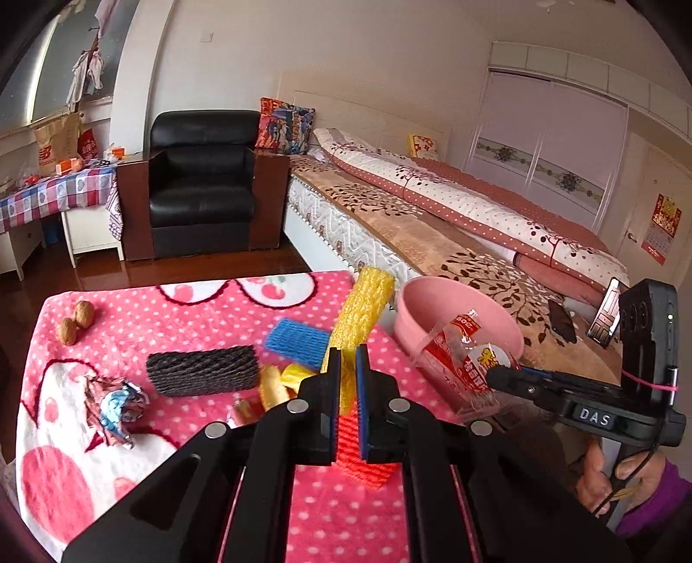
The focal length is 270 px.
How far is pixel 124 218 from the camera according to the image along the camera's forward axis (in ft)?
3.079

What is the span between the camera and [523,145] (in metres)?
2.092

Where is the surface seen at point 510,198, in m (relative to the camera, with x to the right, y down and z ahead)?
(1.031, -0.546, 1.397)

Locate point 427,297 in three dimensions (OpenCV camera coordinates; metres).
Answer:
(0.149, 0.023, 0.481)

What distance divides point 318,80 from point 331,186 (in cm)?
121.2

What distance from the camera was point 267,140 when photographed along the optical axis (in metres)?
1.454

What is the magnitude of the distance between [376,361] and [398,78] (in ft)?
7.987

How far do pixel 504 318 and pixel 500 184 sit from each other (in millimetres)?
2771

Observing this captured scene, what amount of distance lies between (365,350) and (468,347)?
107 millimetres

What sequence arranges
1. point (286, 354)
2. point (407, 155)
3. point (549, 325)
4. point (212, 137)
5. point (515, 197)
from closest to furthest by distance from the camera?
point (286, 354), point (549, 325), point (212, 137), point (515, 197), point (407, 155)

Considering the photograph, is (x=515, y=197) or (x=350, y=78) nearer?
(x=515, y=197)

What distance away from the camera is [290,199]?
4.433ft

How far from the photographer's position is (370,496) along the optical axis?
6.91 inches

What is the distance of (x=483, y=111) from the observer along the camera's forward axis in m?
2.379

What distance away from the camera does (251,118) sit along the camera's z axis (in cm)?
142.0

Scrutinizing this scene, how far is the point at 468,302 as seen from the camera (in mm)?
478

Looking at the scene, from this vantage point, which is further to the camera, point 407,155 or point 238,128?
point 407,155

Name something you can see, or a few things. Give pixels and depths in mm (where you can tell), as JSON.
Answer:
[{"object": "black armchair", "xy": [201, 186], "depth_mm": 1173}, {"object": "yellow scrap", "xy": [278, 388], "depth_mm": 244}, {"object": "wrapper", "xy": [461, 360], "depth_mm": 178}, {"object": "blue net", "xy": [296, 342]}, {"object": "yellow foam net", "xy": [361, 314]}, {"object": "bed", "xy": [433, 217], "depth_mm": 883}]
